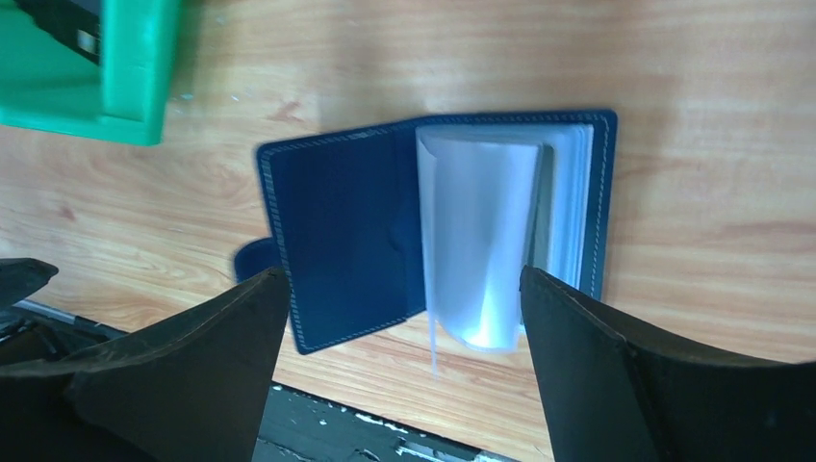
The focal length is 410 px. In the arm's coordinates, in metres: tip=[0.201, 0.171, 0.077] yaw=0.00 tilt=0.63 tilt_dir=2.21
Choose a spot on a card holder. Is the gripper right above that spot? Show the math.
Card holder: at (338, 177)
Spot straight below the gripper: (437, 228)
Gap right in the picture ≈ -0.036 m
Gap up in the picture ≈ 0.027 m
Picture right, in the arm's axes = (cos(yaw), sin(yaw)) = (cos(0.00), sin(0.00)) = (1.000, 0.000)
Picture up, in the arm's axes = (-sin(yaw), cos(yaw)) = (0.000, 1.000)
Move = gap right × picture right + gap up × picture up = -0.036 × (1.000, 0.000) + 0.027 × (0.000, 1.000) = (-0.036, 0.027) m
Target = tip + move = (0.201, 0.171) + (-0.036, 0.027) = (0.165, 0.198) m
Length of the move = √((-0.036)² + 0.027²) = 0.045 m
Lined up (within 0.02 m)? 0.045 ≥ 0.02, so no
